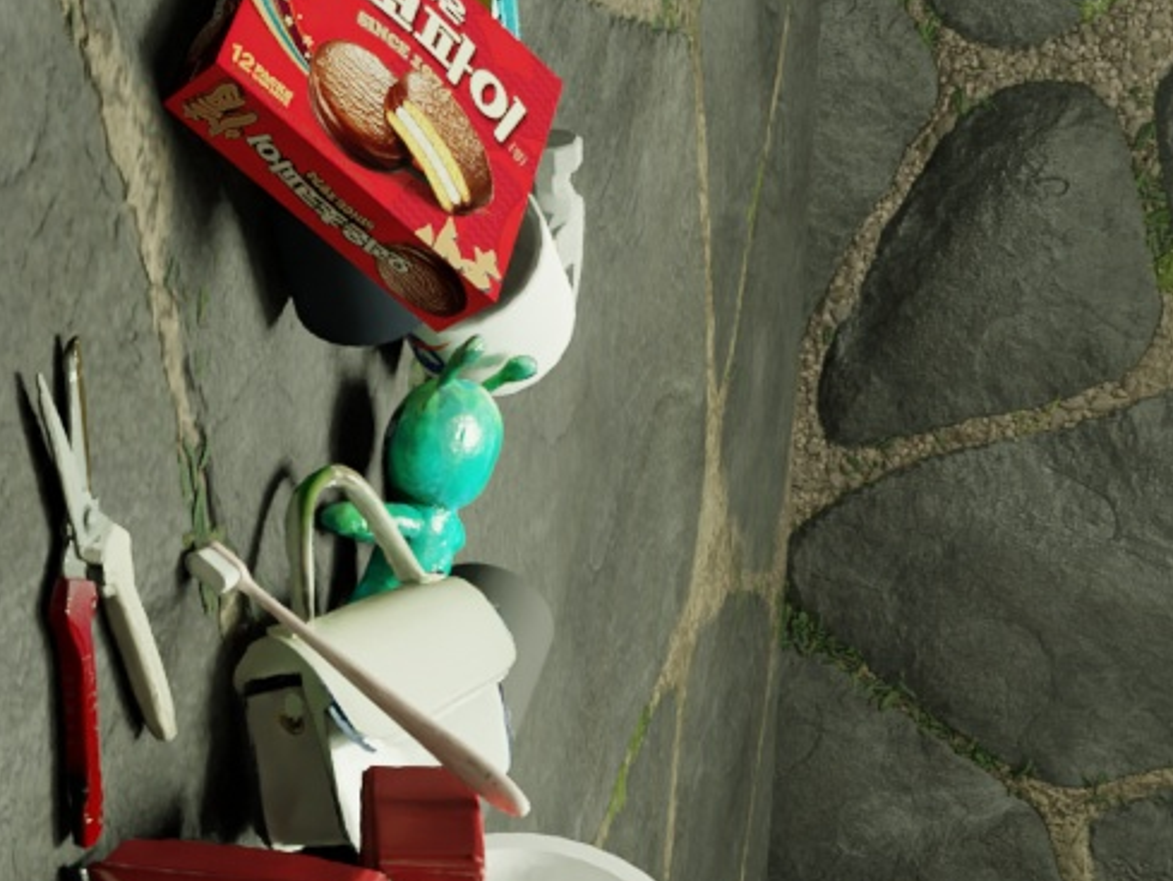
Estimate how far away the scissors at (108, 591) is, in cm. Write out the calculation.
Opposite edges: (59, 342), (105, 833)
Real size parallel to the image plane ≈ 18.8 cm
Size in the image = sqrt((105 - 59)^2 + (833 - 342)^2) = 493 px
Focal length ≈ 2200 px
Distance = focal length * real size / size in the image = 2200 * 18.8 / 493 = 83.9 cm
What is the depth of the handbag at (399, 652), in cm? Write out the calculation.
Opposite edges: (334, 465), (334, 849)
Real size parallel to the image plane ≈ 18.3 cm
Size in the image = 849 - 465 = 384 px
Distance = focal length * real size / size in the image = 2200 * 18.3 / 384 = 104.8 cm
